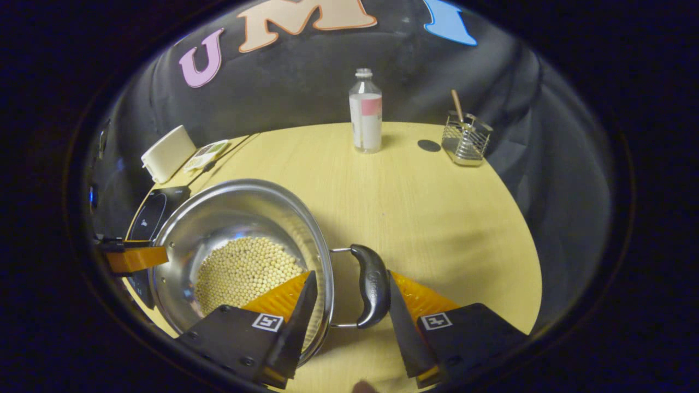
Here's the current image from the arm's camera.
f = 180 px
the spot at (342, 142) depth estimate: 0.393m
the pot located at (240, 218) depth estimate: 0.216m
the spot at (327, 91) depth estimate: 0.388m
